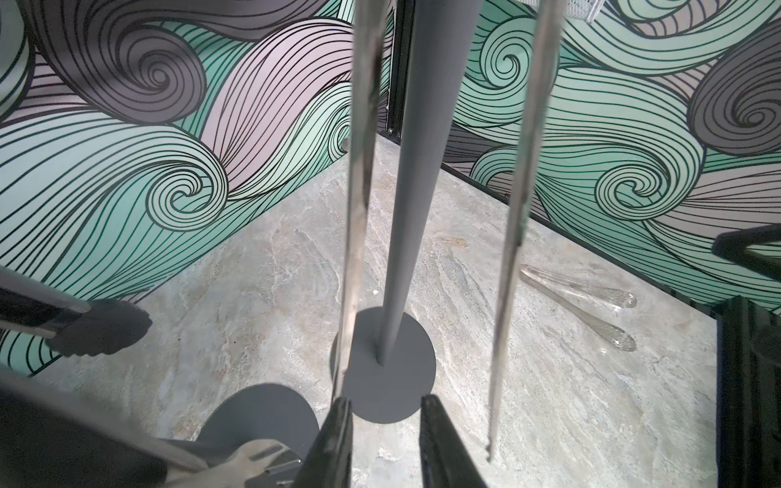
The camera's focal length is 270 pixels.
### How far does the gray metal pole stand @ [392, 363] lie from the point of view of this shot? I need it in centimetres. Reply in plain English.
Estimated at 36.7 cm.

